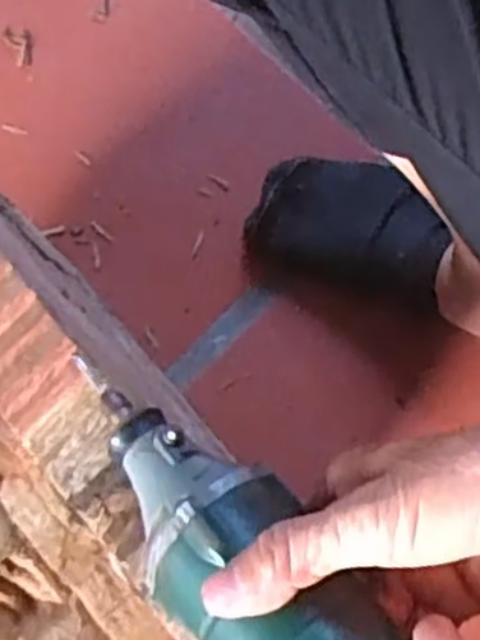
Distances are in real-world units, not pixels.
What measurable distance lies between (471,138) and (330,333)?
308 mm

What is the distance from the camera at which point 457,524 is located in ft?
0.93

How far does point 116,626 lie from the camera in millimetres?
395

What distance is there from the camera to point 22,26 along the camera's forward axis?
0.66 m

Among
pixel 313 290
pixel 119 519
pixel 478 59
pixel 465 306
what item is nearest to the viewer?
pixel 478 59

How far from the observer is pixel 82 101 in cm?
64.9

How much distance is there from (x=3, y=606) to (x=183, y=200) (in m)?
0.30

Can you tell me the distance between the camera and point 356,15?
277 millimetres

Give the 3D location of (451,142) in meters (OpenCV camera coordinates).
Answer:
(0.073, -0.062, 0.307)

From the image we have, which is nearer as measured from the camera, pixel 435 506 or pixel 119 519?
pixel 435 506

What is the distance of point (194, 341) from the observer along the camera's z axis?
615 mm

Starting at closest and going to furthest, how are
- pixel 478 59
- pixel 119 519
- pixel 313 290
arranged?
pixel 478 59
pixel 119 519
pixel 313 290

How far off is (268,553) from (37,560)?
0.445 ft

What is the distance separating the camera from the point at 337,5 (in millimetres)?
277

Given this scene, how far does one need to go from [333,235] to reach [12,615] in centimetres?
30.0

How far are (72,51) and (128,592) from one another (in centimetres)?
41.0

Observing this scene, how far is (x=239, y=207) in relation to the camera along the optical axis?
62.5 cm

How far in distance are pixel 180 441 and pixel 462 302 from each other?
25.4cm

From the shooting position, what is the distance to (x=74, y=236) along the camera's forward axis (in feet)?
2.09

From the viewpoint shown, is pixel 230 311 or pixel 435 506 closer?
pixel 435 506

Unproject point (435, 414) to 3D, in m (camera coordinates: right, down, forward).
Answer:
(0.124, 0.059, 0.579)

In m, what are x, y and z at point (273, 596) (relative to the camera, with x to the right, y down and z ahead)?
(0.011, 0.086, 0.300)

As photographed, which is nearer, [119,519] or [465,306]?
[119,519]
